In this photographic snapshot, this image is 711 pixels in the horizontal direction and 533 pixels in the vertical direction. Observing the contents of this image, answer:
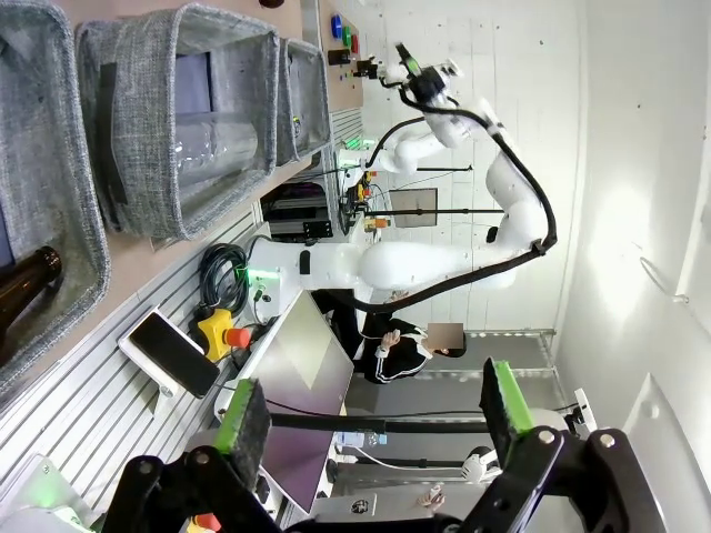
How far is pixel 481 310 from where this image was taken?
391.9 centimetres

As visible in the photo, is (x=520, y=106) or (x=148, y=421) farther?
(x=520, y=106)

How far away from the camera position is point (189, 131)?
38.2cm

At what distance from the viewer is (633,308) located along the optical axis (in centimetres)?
227.2

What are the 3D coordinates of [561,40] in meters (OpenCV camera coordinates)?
(1.744, -1.992, 2.696)

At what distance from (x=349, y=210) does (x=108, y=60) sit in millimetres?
1849

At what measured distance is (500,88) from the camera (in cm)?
301.7

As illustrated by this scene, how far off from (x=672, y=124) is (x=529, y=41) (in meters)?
1.62

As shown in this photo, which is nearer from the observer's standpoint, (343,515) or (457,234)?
(343,515)

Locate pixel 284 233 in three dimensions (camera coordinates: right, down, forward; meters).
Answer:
(-0.379, -0.211, 2.079)

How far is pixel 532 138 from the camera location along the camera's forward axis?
10.280ft

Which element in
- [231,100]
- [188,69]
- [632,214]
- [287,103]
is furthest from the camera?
[632,214]

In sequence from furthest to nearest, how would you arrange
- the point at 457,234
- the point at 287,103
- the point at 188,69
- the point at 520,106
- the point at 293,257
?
the point at 457,234, the point at 520,106, the point at 293,257, the point at 287,103, the point at 188,69

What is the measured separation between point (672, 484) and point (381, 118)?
3.47 m

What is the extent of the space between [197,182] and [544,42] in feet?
11.32

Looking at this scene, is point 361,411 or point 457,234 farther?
point 457,234

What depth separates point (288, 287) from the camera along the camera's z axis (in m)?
0.93

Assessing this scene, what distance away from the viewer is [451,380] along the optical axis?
3.43 m

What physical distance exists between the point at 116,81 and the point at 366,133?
10.872 feet

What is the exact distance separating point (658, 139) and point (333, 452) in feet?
8.09

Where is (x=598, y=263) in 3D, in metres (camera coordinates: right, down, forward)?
(1.973, -0.084, 2.877)

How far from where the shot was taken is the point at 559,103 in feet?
9.66

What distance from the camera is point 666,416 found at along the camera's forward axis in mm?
1730
